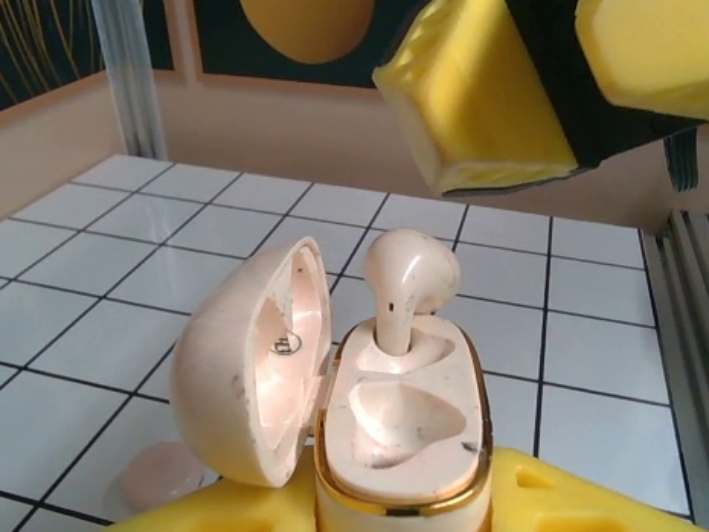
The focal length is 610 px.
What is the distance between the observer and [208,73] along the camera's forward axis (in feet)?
2.696

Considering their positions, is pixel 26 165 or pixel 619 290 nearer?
pixel 619 290

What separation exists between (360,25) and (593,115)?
2.021ft

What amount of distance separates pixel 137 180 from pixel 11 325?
29.6cm

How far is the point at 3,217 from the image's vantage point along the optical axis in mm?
700

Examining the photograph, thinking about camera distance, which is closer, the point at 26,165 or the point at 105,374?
the point at 105,374

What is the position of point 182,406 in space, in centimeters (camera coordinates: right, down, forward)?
(-2.1, 1.7, 7.6)

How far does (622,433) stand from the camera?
426 mm

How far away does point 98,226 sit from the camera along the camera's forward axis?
68.6cm

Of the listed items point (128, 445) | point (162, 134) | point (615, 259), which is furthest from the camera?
point (162, 134)

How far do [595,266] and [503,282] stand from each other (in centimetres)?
10.8

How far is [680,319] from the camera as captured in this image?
1.773 feet

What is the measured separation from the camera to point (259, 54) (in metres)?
0.785

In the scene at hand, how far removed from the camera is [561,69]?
16.3 centimetres

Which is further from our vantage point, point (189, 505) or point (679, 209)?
point (679, 209)

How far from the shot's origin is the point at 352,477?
73mm

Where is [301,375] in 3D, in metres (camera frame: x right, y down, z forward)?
(-0.008, 0.016, 0.089)

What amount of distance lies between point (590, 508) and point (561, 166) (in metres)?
0.098

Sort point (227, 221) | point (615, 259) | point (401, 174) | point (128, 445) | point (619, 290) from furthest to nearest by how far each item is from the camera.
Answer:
point (401, 174)
point (227, 221)
point (615, 259)
point (619, 290)
point (128, 445)

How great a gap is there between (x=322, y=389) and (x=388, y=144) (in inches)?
28.53

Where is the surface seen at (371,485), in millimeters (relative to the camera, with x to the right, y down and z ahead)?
(2, 26, 72)

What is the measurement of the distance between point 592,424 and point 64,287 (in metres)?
0.484

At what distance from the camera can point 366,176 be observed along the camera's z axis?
82.0 cm
